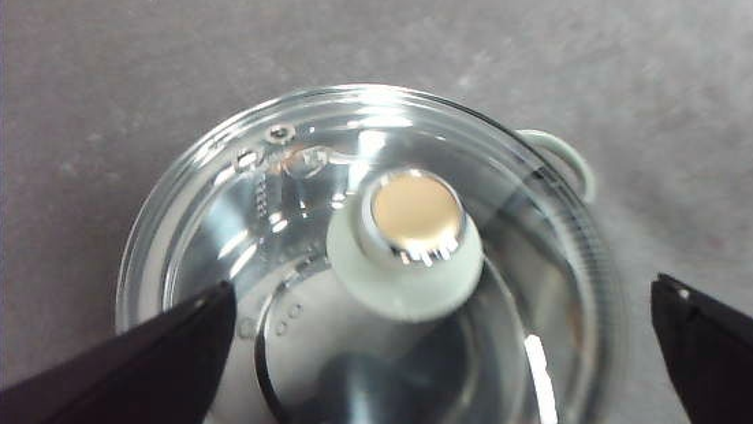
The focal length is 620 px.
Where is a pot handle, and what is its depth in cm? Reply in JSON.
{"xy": [545, 141], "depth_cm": 40.5}
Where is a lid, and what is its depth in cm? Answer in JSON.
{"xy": [427, 349], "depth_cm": 40.0}
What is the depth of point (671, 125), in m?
0.62
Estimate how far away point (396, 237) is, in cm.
25.5
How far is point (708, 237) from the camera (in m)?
0.54
